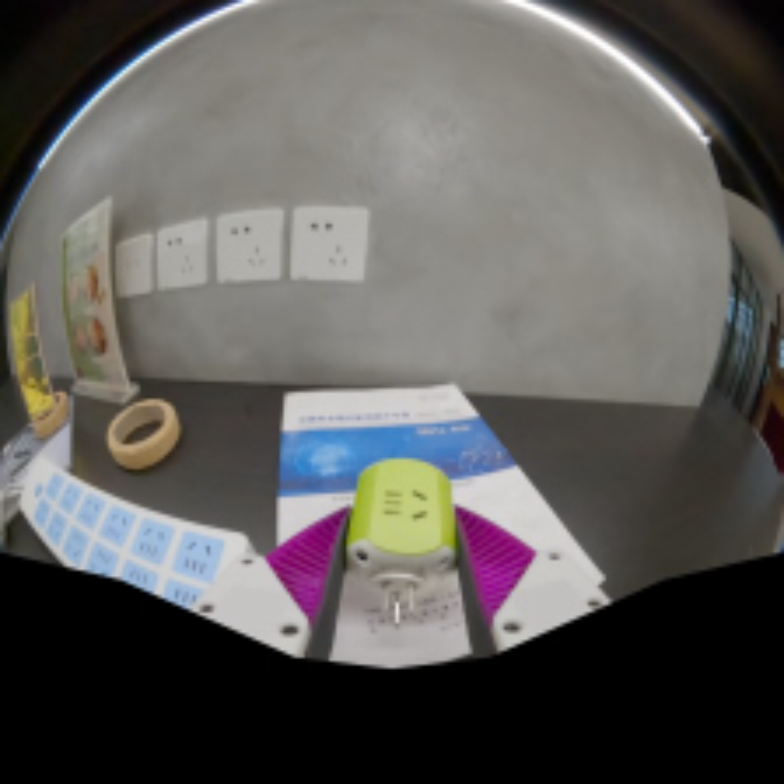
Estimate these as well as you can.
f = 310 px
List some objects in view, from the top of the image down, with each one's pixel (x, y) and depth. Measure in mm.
- white wall socket: [327, 243]; 316 mm
- white wall socket: [250, 243]; 305 mm
- white wall socket: [183, 246]; 292 mm
- blue and white booklet: [330, 439]; 285 mm

